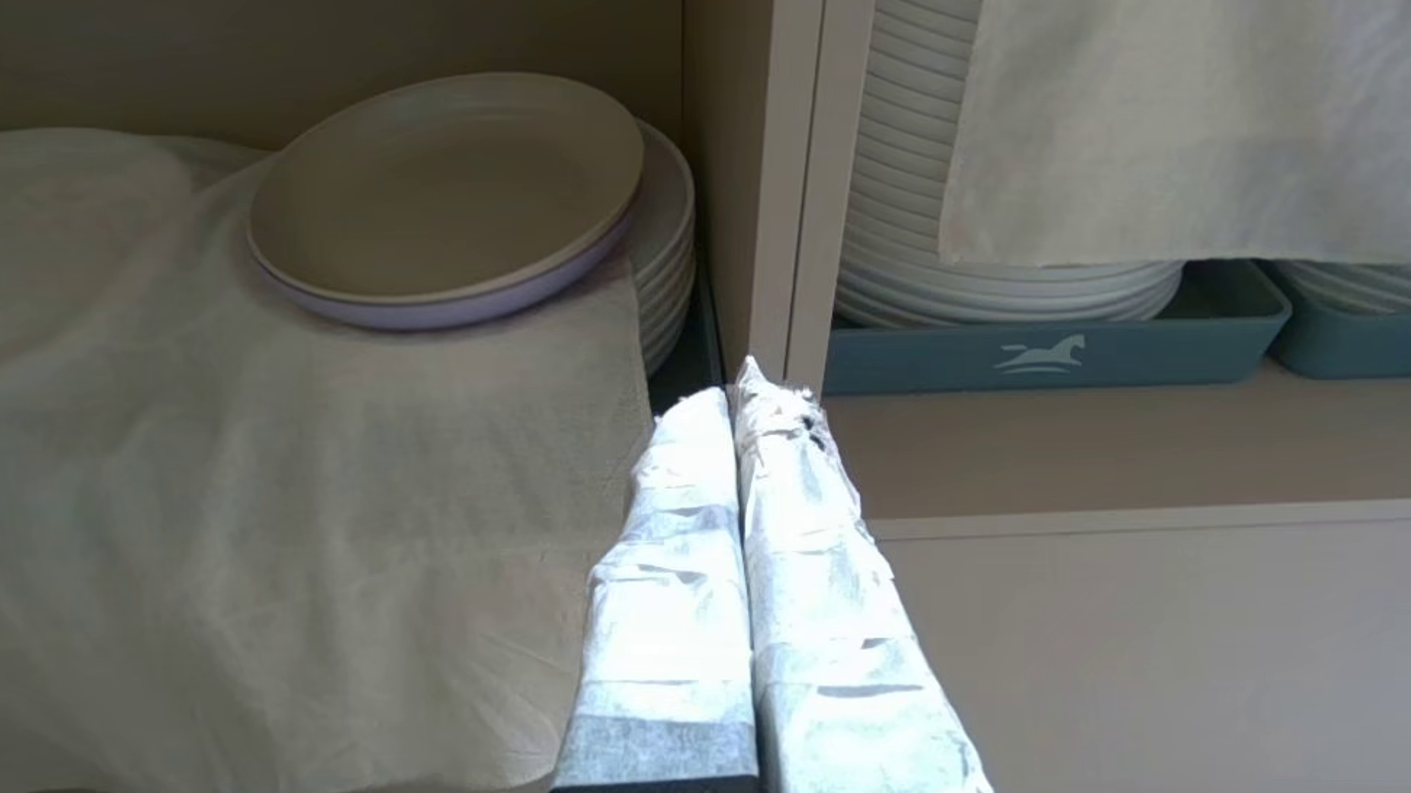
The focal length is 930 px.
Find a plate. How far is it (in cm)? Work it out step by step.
Position in the image: (456, 186)
Edge pixels: (250, 240), (643, 141)
Apparent size = √((643 - 250)² + (240 - 141)²) = 405 px
Actual size ≈ 18.6 cm
Distance = focal length × actual size / apparent size = 930 × 18.6 / 405 = 42.7 cm
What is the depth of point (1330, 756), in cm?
59.2
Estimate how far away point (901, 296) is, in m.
0.445
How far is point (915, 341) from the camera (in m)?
0.453
